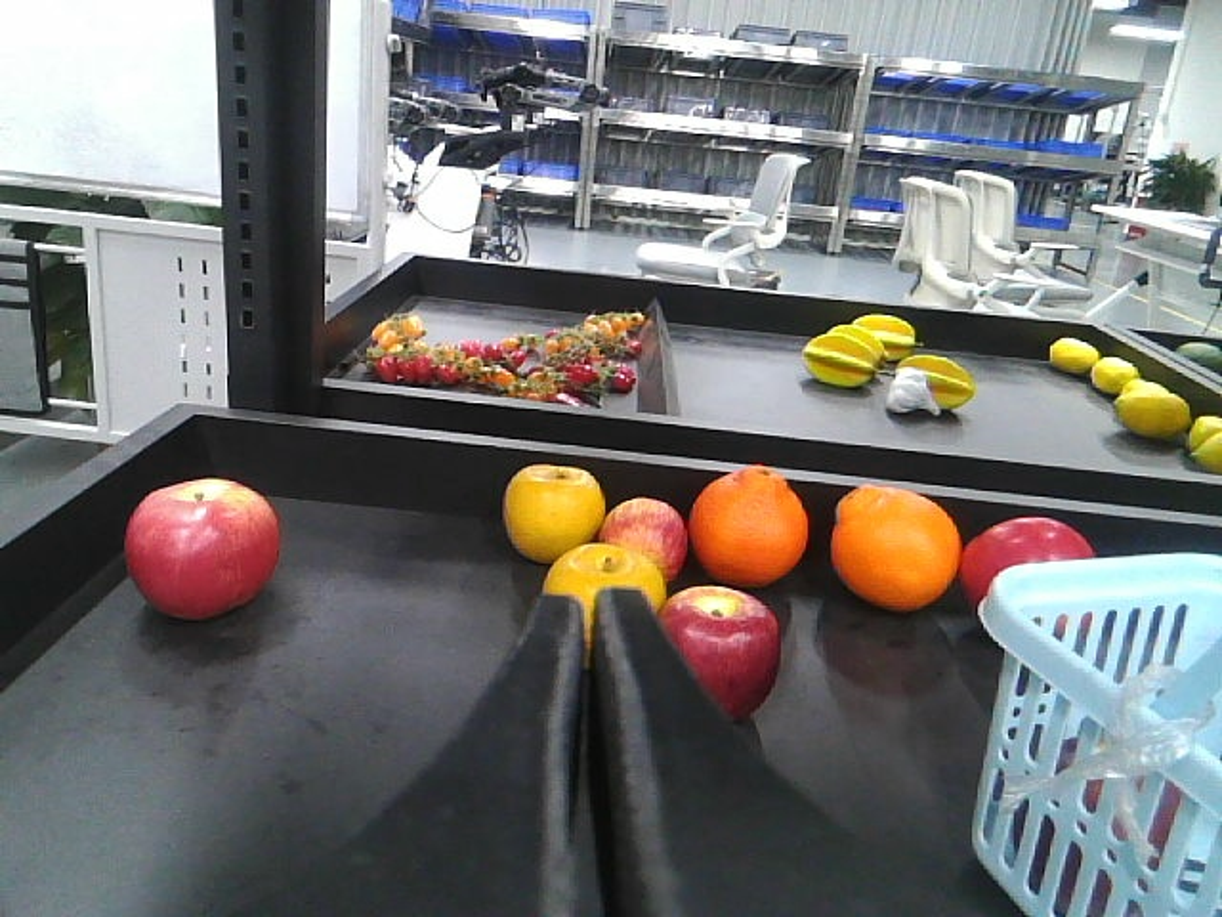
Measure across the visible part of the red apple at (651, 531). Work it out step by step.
Physical span ~ 6.4 cm
Edge pixels: (614, 510), (686, 552)
Span in the image = sqrt((686 - 614)**2 + (552 - 510)**2) = 83 px
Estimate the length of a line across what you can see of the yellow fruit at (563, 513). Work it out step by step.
Physical span ~ 8.1 cm
Edge pixels: (503, 513), (604, 513)
Span in the image = 604 - 503 = 101 px
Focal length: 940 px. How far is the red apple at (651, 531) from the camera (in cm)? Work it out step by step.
Distance = focal length * physical span / span in the image = 940 * 6.4 / 83 = 72.5 cm
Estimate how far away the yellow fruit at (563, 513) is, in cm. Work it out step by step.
Distance = focal length * physical span / span in the image = 940 * 8.1 / 101 = 75.4 cm
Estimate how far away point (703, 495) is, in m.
0.769
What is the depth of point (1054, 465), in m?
0.905
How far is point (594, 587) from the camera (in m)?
0.606
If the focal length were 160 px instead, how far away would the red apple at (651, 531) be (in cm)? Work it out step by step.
Distance = focal length * physical span / span in the image = 160 * 6.4 / 83 = 12.3 cm
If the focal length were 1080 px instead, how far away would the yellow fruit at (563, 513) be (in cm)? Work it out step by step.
Distance = focal length * physical span / span in the image = 1080 * 8.1 / 101 = 86.6 cm
